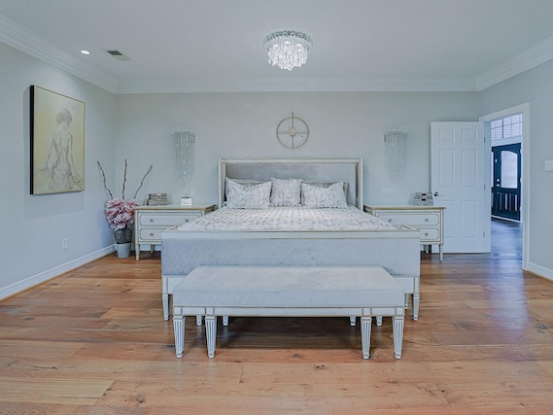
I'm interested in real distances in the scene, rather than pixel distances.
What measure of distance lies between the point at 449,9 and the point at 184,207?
361 centimetres

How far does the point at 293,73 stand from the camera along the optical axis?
4875mm

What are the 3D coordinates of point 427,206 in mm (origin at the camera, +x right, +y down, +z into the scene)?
(2027, -13, 4877)

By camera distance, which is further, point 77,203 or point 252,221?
point 77,203

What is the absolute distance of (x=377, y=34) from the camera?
11.6ft

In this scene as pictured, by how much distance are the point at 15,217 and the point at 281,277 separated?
2769mm

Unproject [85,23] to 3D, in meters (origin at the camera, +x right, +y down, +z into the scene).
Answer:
(-1.74, -1.67, 3.36)

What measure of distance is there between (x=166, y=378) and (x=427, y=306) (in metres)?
2.14

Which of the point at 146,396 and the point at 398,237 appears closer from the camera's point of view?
the point at 146,396

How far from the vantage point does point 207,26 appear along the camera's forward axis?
339 centimetres

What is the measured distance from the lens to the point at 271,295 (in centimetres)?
219

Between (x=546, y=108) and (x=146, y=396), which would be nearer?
(x=146, y=396)

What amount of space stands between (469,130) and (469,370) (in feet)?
13.1

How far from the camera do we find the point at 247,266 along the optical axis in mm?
2719

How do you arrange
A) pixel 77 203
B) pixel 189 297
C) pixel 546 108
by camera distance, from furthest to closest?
1. pixel 77 203
2. pixel 546 108
3. pixel 189 297

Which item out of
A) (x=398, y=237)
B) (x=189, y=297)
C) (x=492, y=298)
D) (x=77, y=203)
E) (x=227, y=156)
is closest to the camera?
(x=189, y=297)

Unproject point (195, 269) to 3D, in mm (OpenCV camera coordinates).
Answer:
(-573, 443, 2621)

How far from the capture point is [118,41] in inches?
149

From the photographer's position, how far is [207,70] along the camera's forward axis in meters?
4.78

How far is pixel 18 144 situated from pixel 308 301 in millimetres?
3200

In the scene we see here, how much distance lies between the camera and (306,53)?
349 cm

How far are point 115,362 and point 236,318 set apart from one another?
0.94m

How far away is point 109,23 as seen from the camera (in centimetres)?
335
